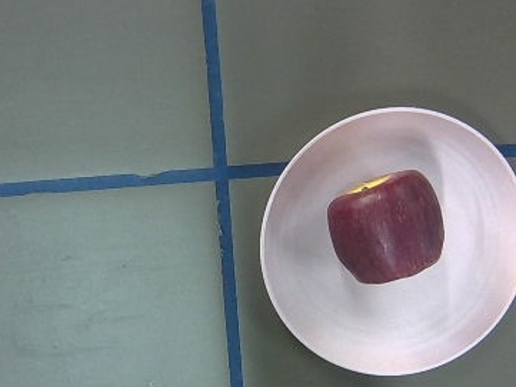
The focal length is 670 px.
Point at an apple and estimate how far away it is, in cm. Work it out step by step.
Location: (385, 222)
Edge pixels: (333, 247), (440, 211)
Size in the image = √((440 - 333)² + (247 - 211)²) = 113 px
True size ≈ 7.3 cm
Depth = focal length · true size / size in the image = 670 · 7.3 / 113 = 43.3 cm
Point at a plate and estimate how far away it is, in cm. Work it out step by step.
Location: (410, 324)
Edge pixels: (394, 107), (394, 374)
Size in the image = 374 - 107 = 267 px
True size ≈ 19.8 cm
Depth = focal length · true size / size in the image = 670 · 19.8 / 267 = 49.7 cm
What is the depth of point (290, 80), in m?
0.49
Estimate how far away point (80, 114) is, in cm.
48.3
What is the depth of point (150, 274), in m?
0.51
